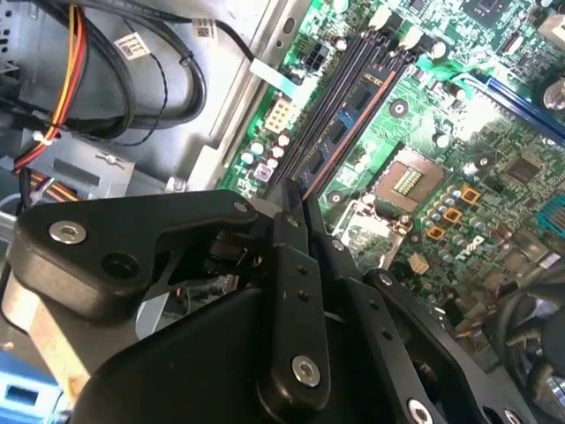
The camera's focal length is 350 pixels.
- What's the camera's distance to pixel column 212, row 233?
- 10.1 cm
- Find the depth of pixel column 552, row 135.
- 23.0 cm
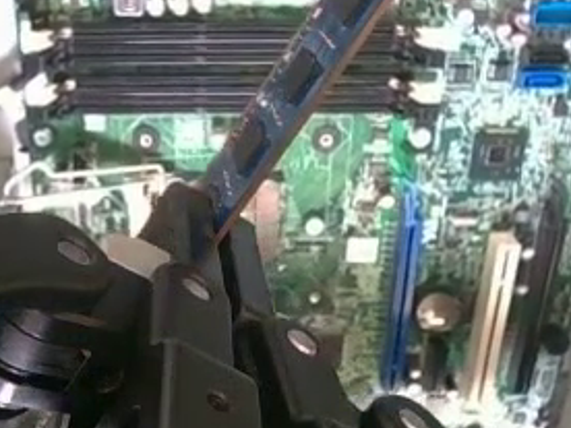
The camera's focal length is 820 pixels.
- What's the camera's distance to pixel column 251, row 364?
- 11.9 cm
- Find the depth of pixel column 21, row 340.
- 10.3 cm
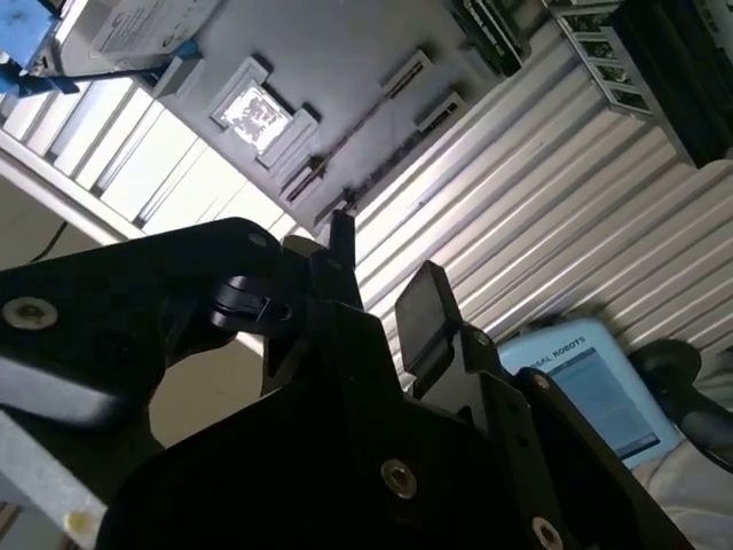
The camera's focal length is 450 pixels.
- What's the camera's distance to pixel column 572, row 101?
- 33.8 cm
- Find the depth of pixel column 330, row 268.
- 11.3 cm
